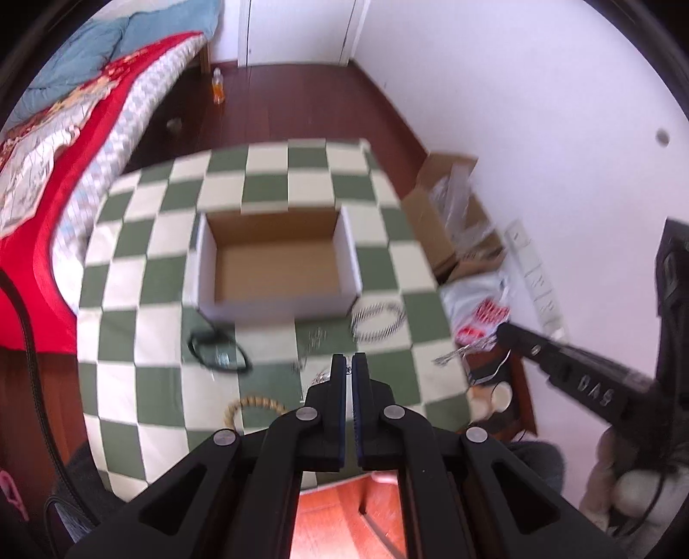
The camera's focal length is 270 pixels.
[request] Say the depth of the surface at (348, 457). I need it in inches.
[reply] ~10.9 in
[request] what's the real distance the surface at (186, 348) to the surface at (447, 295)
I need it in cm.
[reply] ~74.7 cm
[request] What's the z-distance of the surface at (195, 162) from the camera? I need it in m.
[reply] ~0.402 m
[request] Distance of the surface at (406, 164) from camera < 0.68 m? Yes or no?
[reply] no
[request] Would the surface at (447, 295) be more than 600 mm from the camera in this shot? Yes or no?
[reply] yes
